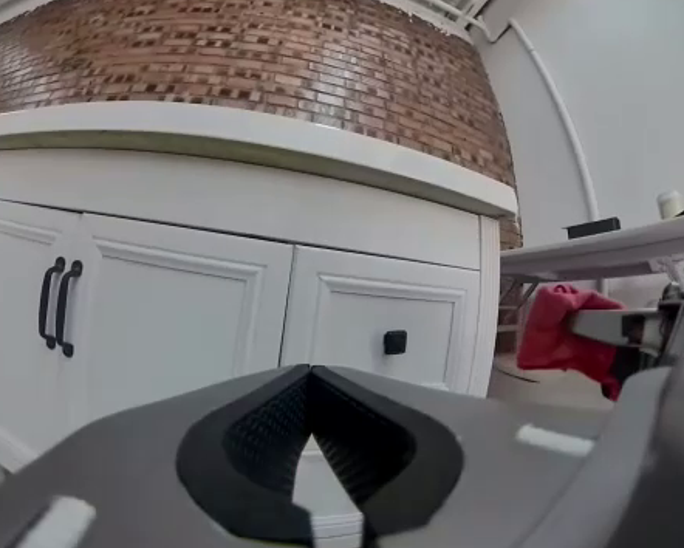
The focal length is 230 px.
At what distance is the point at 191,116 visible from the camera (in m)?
0.197

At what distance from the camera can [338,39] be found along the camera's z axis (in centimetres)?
83.5

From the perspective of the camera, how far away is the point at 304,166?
26.9 cm

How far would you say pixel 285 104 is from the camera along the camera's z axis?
2.452ft

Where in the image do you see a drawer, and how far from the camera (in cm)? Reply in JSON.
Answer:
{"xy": [395, 342], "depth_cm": 30.2}

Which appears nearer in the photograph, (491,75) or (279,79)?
(279,79)

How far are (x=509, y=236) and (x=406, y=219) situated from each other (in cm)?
106.4

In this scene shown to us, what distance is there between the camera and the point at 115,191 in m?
0.203

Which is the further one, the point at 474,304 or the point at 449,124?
the point at 449,124

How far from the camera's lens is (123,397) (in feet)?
0.668

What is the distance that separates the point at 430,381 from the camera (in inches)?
13.02

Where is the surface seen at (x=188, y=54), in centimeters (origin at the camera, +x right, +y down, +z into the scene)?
(-63.3, -95.0, 61.4)

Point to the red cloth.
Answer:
[560, 330]

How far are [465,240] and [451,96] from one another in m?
1.192

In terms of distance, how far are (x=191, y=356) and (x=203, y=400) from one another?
0.223 metres

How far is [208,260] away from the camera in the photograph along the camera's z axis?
0.800 ft

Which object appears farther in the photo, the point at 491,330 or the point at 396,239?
the point at 491,330

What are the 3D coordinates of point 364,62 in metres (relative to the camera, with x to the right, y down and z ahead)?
(0.146, -1.000, 0.870)

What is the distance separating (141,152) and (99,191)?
0.079 meters
